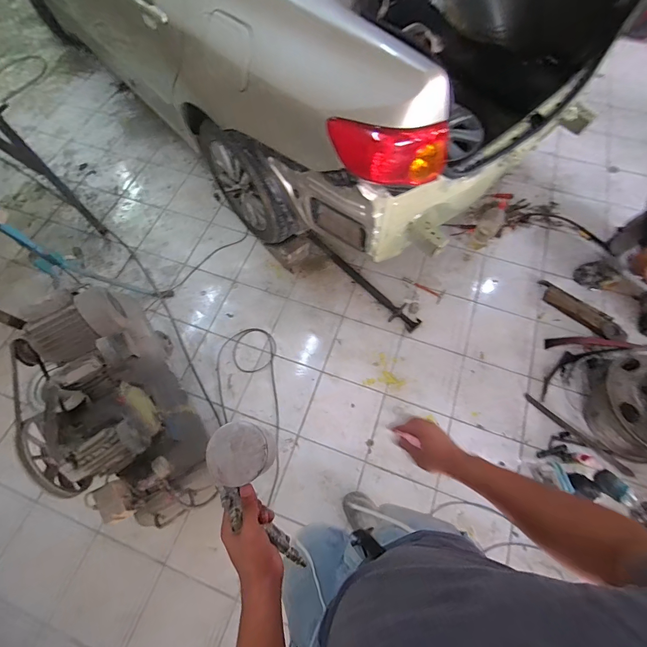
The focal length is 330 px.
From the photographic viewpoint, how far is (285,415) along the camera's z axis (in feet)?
4.966

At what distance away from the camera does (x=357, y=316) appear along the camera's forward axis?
1695 mm

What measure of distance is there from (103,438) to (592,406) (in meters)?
1.853

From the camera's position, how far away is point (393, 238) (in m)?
1.316

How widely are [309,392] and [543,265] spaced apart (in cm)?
153.0

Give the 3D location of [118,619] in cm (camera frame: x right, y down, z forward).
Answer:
(-78.1, 112.9, 126.1)

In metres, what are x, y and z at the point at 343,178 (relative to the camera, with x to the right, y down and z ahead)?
(0.060, -0.446, 1.017)

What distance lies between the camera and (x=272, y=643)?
0.388m

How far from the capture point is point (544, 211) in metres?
2.049

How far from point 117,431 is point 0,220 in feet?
3.281

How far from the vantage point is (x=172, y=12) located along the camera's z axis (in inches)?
44.25

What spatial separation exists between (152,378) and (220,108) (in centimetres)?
102.4

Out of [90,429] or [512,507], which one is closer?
[512,507]

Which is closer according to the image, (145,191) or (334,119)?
(334,119)

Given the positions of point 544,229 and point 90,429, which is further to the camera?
point 544,229

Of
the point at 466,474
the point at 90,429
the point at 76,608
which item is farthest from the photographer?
the point at 76,608

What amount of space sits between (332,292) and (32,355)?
1228mm

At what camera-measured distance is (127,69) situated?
6.759ft

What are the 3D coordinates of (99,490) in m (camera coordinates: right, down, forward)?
(-0.580, 0.432, 0.857)

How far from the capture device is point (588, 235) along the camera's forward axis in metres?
2.010

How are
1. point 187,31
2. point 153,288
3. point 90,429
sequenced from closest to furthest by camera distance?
point 90,429 → point 187,31 → point 153,288

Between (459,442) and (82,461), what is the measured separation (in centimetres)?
138.2

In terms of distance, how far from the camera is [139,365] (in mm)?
1193
